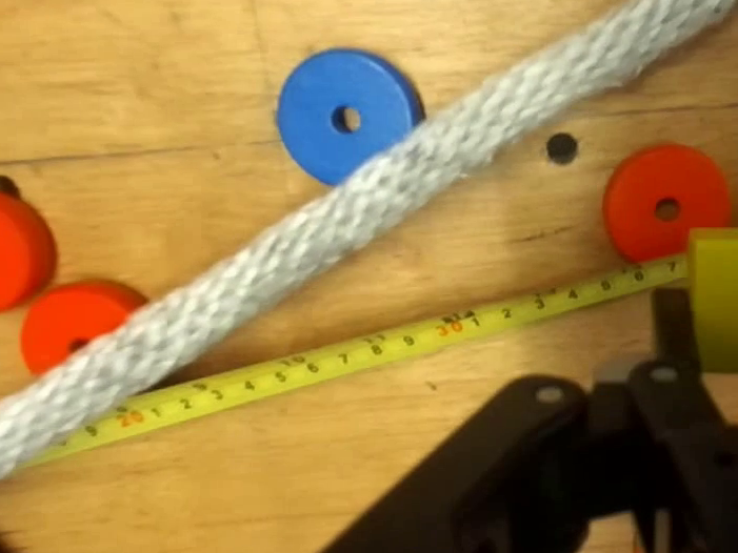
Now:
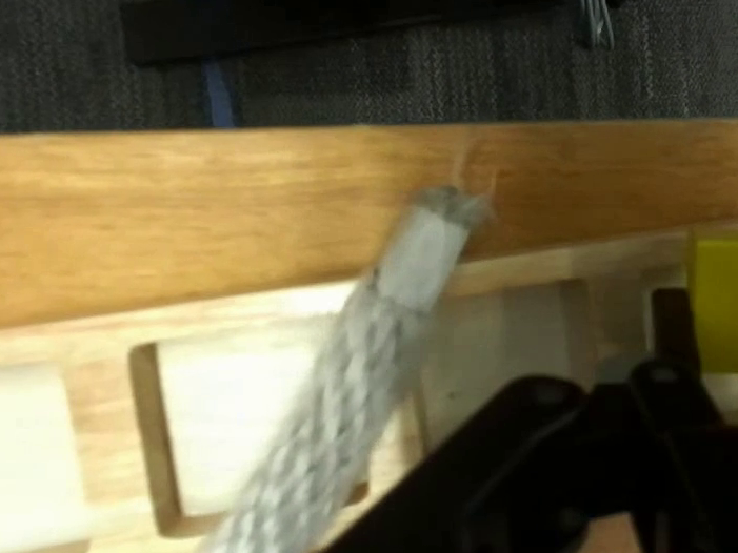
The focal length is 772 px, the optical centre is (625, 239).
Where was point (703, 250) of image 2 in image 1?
moved
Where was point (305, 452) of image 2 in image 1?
out of view
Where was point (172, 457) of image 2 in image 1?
out of view
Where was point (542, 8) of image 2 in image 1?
out of view
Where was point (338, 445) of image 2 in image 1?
out of view
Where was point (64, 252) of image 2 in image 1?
out of view
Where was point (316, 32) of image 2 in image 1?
out of view
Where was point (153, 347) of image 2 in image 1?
out of view
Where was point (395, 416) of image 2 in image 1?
out of view
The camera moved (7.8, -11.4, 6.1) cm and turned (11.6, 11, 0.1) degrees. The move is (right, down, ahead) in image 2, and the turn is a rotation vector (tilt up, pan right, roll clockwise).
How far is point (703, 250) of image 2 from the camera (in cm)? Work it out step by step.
Match in image 1: it moved, so can't triangulate
Estimated depth ≈ 14.8 cm
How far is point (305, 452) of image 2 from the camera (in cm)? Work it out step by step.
Match in image 1: out of view, so can't triangulate
Estimated depth ≈ 14.4 cm
